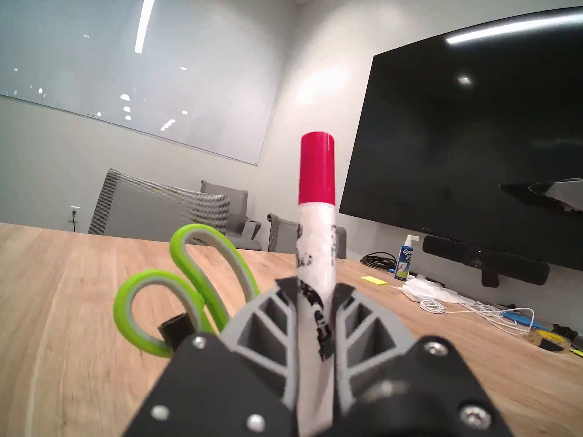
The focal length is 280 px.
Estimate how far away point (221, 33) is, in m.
2.360
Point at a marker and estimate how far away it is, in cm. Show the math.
Location: (316, 220)
Edge pixels: (298, 285), (335, 285)
Size in the image = 335 − 298 = 37 px
True size ≈ 1.5 cm
Depth = focal length × true size / size in the image = 280 × 1.5 / 37 = 11.4 cm
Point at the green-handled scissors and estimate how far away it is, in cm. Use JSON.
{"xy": [197, 295], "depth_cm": 14.7}
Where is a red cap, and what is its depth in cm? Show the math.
Location: (316, 148)
Edge pixels: (300, 167), (334, 168)
Size in the image = √((334 − 300)² + (168 − 167)²) = 34 px
True size ≈ 1.5 cm
Depth = focal length × true size / size in the image = 280 × 1.5 / 34 = 12.4 cm
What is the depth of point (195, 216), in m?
1.015
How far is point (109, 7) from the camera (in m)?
1.784
